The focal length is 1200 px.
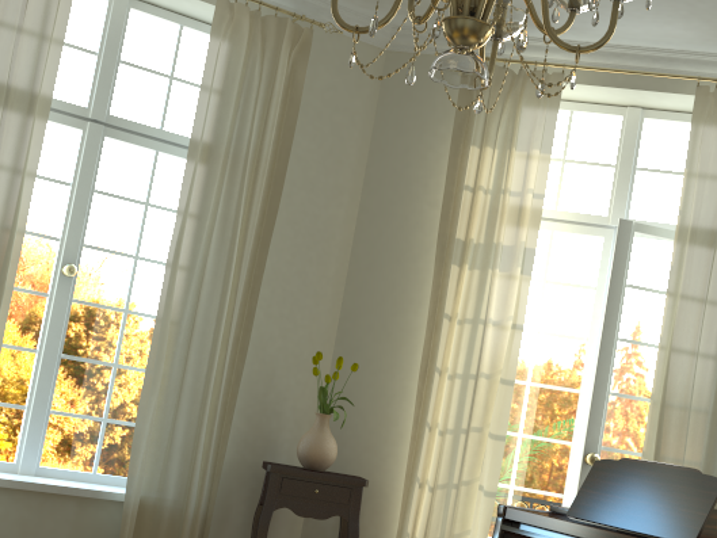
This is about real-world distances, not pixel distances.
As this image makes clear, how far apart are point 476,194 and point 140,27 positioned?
1986mm

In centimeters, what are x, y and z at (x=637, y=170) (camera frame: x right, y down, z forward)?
(156, -55, 666)

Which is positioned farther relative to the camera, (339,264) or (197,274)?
(339,264)

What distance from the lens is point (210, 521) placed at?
605 centimetres

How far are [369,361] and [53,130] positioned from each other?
204cm

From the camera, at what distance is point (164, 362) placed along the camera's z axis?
606cm

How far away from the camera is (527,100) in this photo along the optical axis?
6.38m

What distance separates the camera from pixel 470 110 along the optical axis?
6494 mm

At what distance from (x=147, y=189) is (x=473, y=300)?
183 centimetres

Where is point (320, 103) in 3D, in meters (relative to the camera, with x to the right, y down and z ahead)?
(-0.20, -0.90, 6.63)

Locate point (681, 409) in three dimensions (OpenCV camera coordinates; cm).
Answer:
(160, 70, 587)

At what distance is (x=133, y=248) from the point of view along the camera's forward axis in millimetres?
6434

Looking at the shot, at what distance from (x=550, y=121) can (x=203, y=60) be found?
1.92 m

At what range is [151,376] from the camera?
19.5 feet

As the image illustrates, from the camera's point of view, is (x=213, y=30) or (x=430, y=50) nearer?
(x=213, y=30)

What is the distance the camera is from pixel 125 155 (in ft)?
21.1

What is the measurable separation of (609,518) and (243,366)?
227cm

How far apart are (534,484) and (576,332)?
87cm

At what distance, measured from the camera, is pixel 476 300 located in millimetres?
6276

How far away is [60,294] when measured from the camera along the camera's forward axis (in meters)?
6.21

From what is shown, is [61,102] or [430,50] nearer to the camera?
[61,102]
